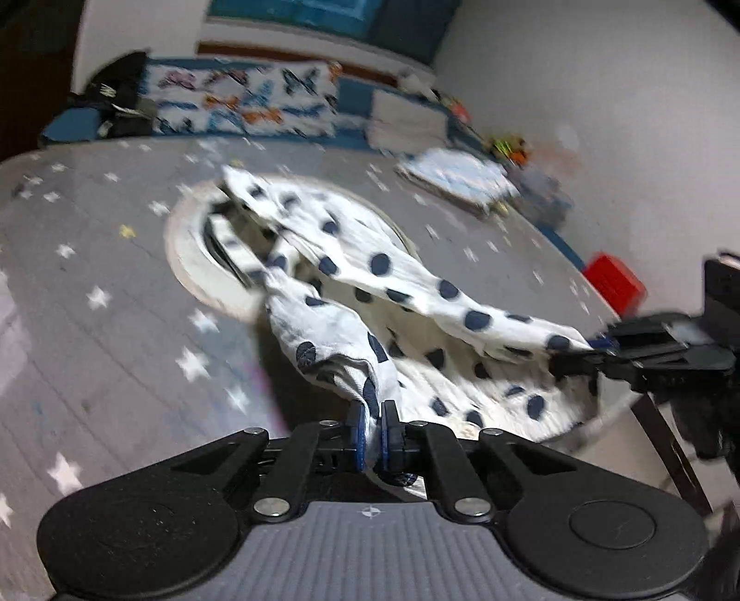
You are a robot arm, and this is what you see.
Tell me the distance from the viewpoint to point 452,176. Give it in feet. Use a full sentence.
Point 452,176 is at a depth of 2.2 ft.

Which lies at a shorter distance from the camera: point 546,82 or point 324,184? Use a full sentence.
From the camera's viewpoint, the closer of point 546,82 and point 324,184 is point 324,184.

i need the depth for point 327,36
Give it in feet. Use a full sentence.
The distance from the camera to point 327,36 is 6.4 ft.

